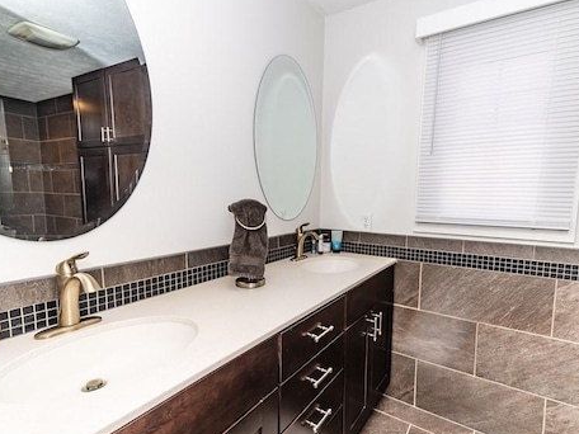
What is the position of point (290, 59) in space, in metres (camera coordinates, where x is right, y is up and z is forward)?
(0.02, 0.93, 1.90)

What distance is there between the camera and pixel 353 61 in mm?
2066

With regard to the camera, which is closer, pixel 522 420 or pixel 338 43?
pixel 522 420

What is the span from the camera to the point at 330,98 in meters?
2.17

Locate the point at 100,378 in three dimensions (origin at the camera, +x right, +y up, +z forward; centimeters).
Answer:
(-52, -46, 89)

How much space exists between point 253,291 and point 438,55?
63.9 inches

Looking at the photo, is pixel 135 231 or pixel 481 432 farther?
pixel 481 432

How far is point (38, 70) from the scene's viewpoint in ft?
3.23

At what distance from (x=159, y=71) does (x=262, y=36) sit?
27.5 inches

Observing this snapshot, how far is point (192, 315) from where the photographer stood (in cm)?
103

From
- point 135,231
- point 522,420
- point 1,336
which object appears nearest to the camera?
point 1,336

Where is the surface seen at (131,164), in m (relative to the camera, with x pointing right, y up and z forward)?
(-0.55, 0.18, 1.17)

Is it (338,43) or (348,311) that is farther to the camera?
(338,43)

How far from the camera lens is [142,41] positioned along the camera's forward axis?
1194 millimetres

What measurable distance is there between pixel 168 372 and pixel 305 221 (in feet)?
4.87

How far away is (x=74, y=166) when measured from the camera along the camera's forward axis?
3.47ft

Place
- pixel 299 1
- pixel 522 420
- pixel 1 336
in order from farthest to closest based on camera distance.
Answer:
pixel 299 1
pixel 522 420
pixel 1 336

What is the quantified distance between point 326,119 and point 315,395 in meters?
1.72

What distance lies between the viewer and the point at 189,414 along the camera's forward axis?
2.23 ft

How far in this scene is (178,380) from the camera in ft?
2.18

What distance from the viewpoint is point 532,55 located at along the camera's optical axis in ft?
4.80

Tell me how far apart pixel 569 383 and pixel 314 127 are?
78.9 inches

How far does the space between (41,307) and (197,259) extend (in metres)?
0.55
